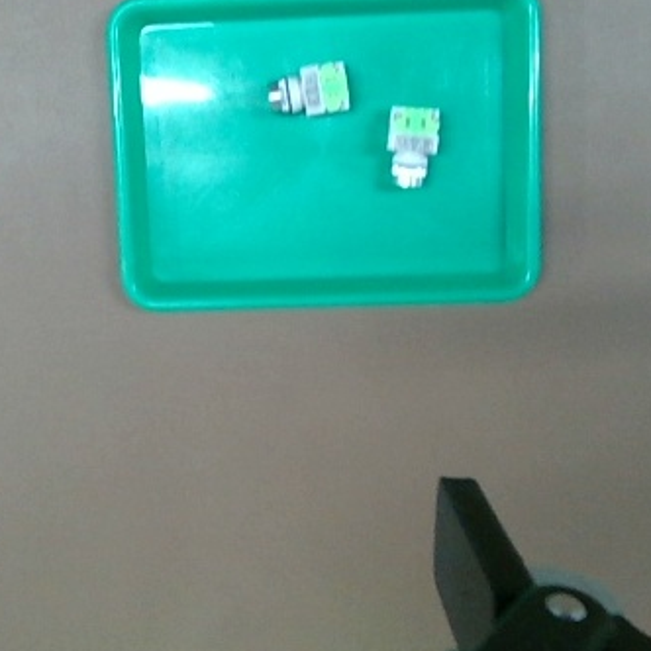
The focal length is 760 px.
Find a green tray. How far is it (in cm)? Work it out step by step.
Pixel: (216, 226)
Endpoints: (115, 151), (542, 138)
Span in pixels = √((542 − 115)² + (151 − 138)²) = 427 px
True span ≈ 33.9 cm
Distance from the camera = focal length × true span / span in pixels = 760 × 33.9 / 427 = 60.3 cm
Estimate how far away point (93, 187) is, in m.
0.636
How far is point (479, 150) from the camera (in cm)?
61.9
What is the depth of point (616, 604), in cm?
66.2
